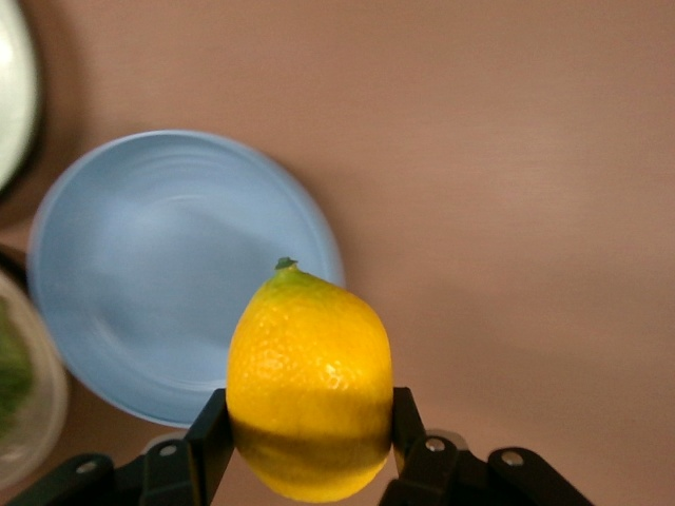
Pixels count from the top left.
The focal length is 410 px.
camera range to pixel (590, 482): 300 mm
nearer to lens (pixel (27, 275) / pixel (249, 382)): Pixel (249, 382)
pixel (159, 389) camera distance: 283 mm
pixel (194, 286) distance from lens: 276 mm
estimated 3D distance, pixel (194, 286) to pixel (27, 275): 122 mm
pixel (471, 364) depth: 285 mm
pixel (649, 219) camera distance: 259 mm
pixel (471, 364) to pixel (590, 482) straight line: 132 mm
